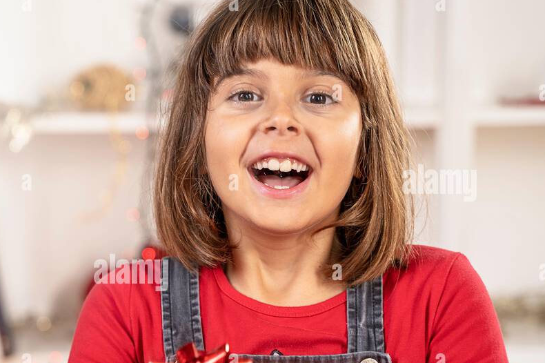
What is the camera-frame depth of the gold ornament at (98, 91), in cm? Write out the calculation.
Edges: (68, 88), (135, 89)
Real size across the view ≈ 14.8 cm
Size in pixels = √((135 − 68)² + (89 − 88)²) = 67 px
Focal length ≈ 990 px
Depth = focal length × real size ÷ size in pixels = 990 × 14.8 ÷ 67 = 218.7 cm
